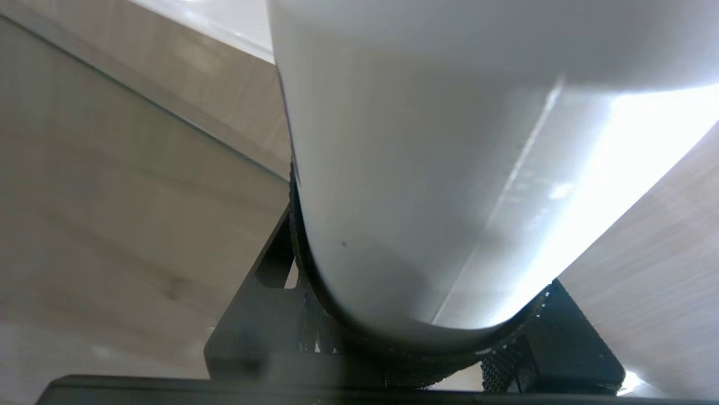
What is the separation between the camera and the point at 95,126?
0.334 meters

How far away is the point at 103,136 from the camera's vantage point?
0.338m

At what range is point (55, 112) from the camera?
1.071 feet

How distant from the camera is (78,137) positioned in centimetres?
33.9
